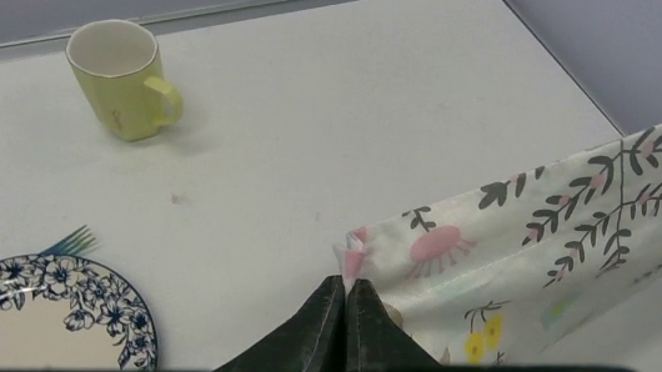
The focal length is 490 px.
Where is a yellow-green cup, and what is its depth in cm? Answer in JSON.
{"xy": [113, 55], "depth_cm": 49.8}
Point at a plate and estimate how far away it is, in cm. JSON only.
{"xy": [45, 311], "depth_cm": 44.7}
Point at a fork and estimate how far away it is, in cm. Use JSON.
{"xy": [81, 240], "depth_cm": 48.8}
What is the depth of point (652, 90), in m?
0.72
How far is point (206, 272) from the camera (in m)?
0.50
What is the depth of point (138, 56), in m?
0.50
